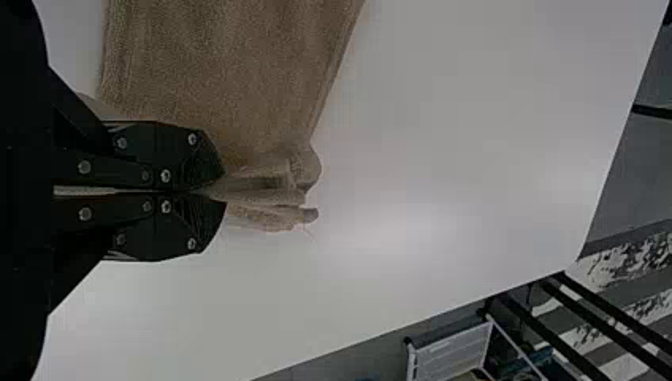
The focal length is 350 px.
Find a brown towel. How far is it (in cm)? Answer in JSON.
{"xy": [221, 67], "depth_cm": 27.1}
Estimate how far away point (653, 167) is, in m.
2.252
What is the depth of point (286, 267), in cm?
38.6
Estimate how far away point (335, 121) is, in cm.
33.9
